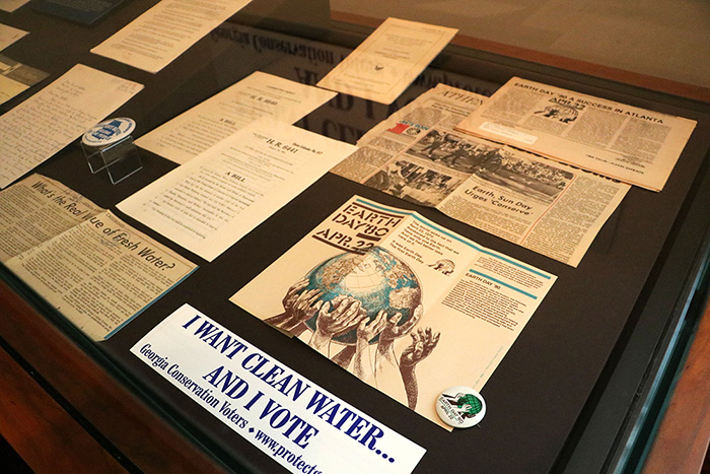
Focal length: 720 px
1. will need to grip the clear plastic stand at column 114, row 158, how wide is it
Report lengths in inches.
2.3 inches
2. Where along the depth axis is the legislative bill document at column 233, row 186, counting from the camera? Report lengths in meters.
0.983 meters
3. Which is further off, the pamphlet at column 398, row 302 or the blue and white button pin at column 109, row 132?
The blue and white button pin
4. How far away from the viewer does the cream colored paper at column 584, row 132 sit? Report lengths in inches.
39.6 inches
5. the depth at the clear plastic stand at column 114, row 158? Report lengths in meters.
1.012 meters
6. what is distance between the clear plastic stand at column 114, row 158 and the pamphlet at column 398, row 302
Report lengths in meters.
0.474 meters
